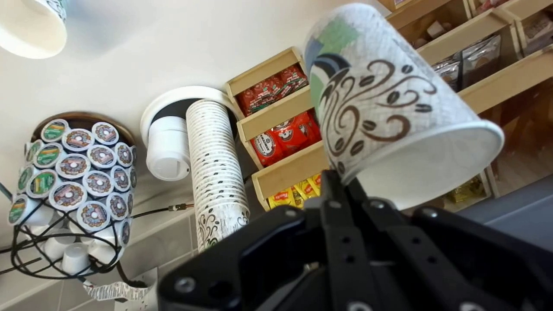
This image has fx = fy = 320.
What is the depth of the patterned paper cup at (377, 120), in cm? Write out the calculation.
True size ≈ 6.6 cm
Opposite edges: (332, 168), (429, 66)
Size in the image = √((429 - 332)² + (168 - 66)²) = 141 px
Distance from the camera = focal length · true size / size in the image = 320 · 6.6 / 141 = 15.0 cm
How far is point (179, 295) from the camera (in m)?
0.081
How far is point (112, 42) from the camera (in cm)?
55.2
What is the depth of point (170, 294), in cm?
8.0
